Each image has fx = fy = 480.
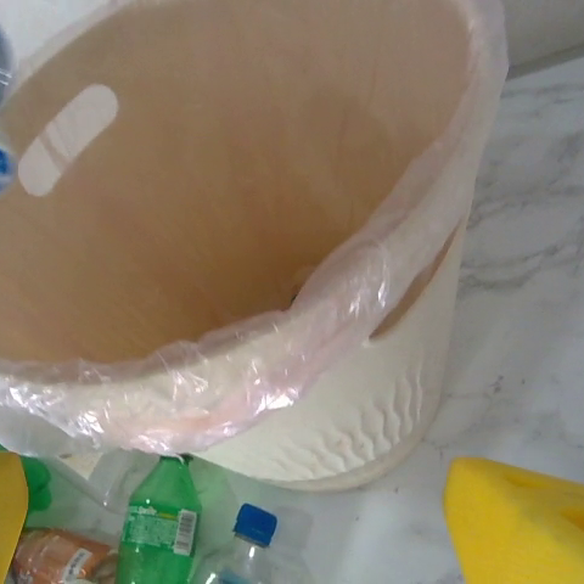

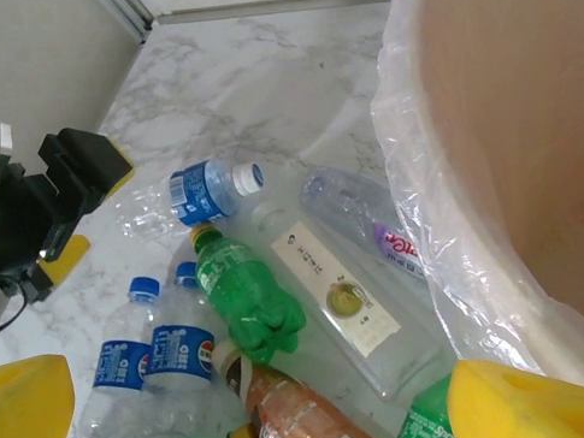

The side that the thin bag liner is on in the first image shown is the left.
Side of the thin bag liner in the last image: right.
